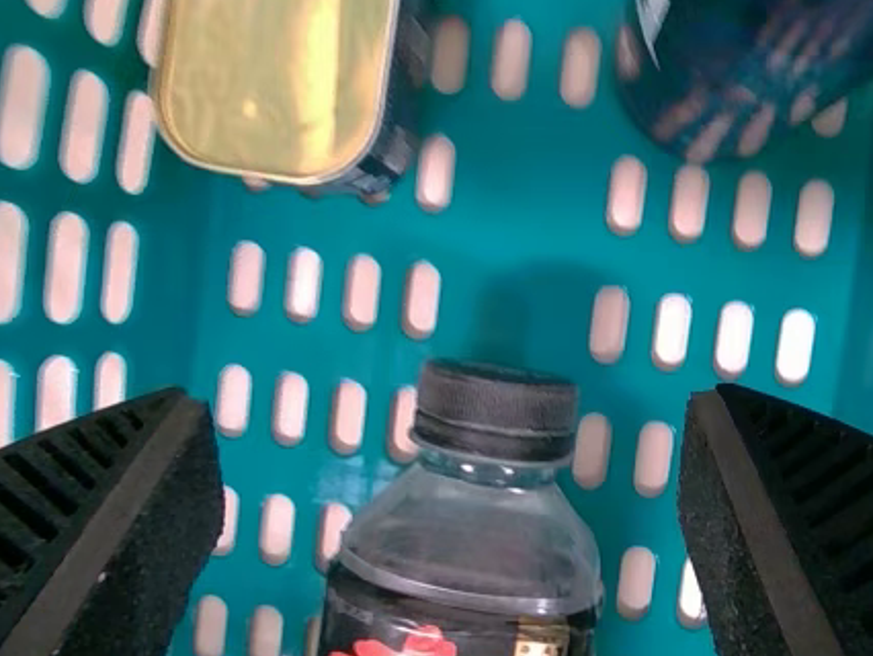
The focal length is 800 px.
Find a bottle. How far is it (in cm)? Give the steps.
Position in the image: (466, 595)
Opposite edges: (325, 593), (591, 632)
Size in pixels = √((591 − 325)² + (632 − 593)²) = 269 px
True size ≈ 6.0 cm
Depth = focal length × true size / size in pixels = 800 × 6.0 / 269 = 17.8 cm
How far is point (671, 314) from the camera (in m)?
0.234
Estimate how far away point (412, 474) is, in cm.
19.7
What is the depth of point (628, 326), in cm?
23.5
